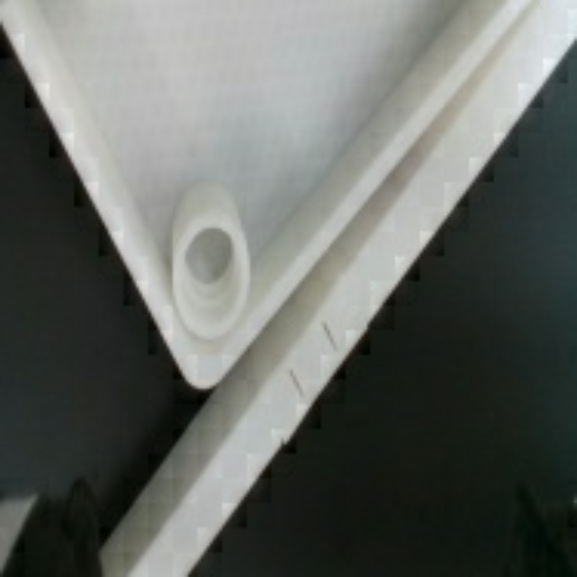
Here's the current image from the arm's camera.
point (50, 307) camera distance (metres): 0.22
point (467, 356) distance from lens (metres): 0.29
distance from camera to point (455, 273) (metres): 0.27
depth reading for point (100, 121) (metres): 0.21
point (121, 319) distance from lens (metres): 0.23
point (84, 257) depth from viewpoint (metres): 0.22
point (165, 16) distance to camera (metres): 0.20
